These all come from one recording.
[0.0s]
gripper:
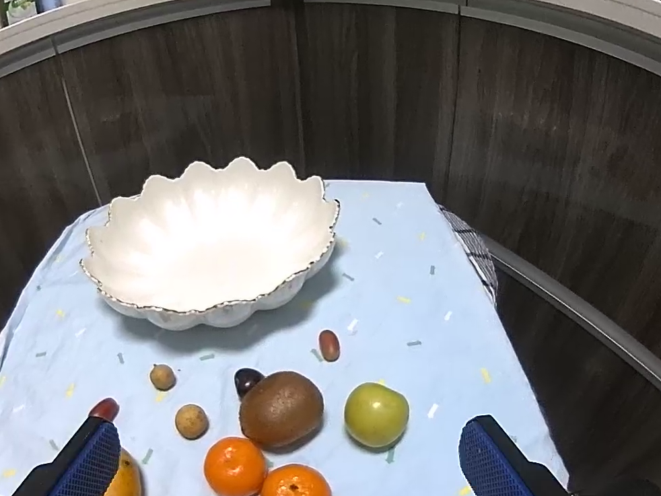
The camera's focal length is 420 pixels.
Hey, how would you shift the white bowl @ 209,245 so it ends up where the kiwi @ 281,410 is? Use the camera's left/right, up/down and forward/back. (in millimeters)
right: 92 / down: 141 / back: 222

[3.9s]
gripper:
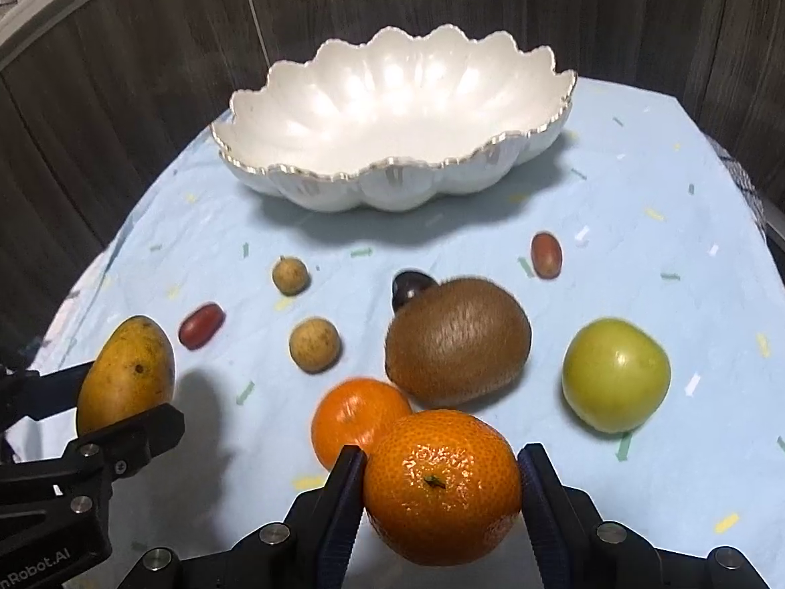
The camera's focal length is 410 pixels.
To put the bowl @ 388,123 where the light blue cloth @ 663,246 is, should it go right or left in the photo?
right

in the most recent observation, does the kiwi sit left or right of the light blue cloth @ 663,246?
left

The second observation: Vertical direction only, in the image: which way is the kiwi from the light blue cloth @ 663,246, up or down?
down

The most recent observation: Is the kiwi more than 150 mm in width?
No

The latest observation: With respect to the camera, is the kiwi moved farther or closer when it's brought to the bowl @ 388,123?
farther

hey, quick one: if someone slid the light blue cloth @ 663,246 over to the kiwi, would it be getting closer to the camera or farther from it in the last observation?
closer

